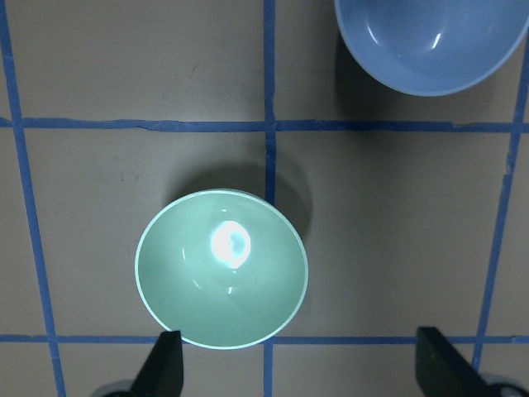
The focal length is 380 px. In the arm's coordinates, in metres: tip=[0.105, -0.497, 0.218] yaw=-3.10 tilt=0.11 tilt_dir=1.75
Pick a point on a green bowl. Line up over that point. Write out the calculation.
Green bowl: at (223, 268)
Where the gripper would land: (279, 220)
Gap right in the image ≈ -0.056 m
Gap up in the image ≈ -0.064 m
Image right, in the arm's axes = (cos(yaw), sin(yaw)) = (cos(-3.10), sin(-3.10)) = (-0.999, -0.042)
Image up, in the arm's axes = (-sin(yaw), cos(yaw)) = (0.042, -0.999)
Move = gap right × image right + gap up × image up = -0.056 × (-0.999, -0.042) + (-0.064) × (0.042, -0.999) = (0.053, 0.066) m
Goal = tip + move = (0.105, -0.497) + (0.053, 0.066) = (0.158, -0.431) m
Length of the move = √(0.053² + 0.066²) = 0.085 m
Lined up before the move (within 0.02 m)? 0.085 ≥ 0.02, so no
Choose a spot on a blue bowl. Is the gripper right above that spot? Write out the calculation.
Blue bowl: at (423, 47)
Where the gripper would land: (279, 220)
Gap right in the image ≈ 0.130 m
Gap up in the image ≈ 0.145 m
Image right, in the arm's axes = (cos(yaw), sin(yaw)) = (cos(-3.10), sin(-3.10)) = (-0.999, -0.042)
Image up, in the arm's axes = (-sin(yaw), cos(yaw)) = (0.042, -0.999)
Move = gap right × image right + gap up × image up = 0.130 × (-0.999, -0.042) + 0.145 × (0.042, -0.999) = (-0.124, -0.150) m
Goal = tip + move = (0.105, -0.497) + (-0.124, -0.150) = (-0.019, -0.647) m
Length of the move = √((-0.124)² + (-0.150)²) = 0.195 m
Lined up (within 0.02 m)? 0.195 ≥ 0.02, so no
